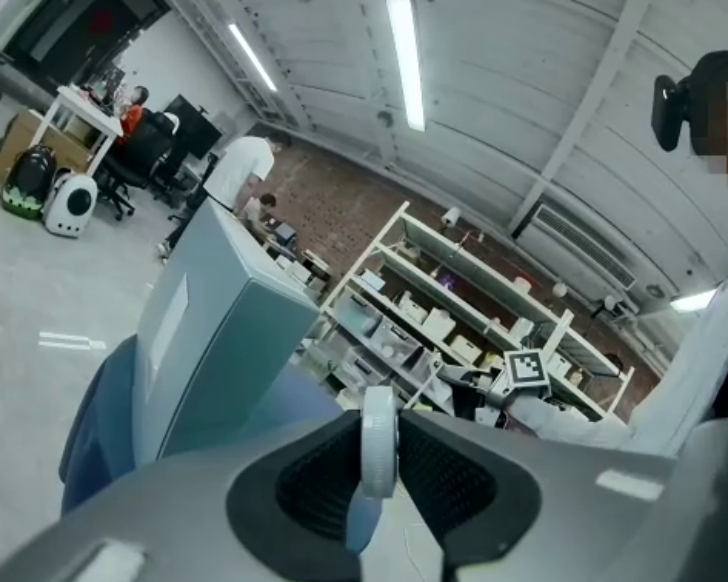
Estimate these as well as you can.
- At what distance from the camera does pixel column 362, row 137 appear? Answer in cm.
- About 338 cm
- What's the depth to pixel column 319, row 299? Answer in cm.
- About 299 cm
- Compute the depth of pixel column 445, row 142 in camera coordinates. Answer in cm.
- About 239 cm
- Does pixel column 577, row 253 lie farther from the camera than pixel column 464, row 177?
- No
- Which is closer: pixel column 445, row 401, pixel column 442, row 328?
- Pixel column 445, row 401
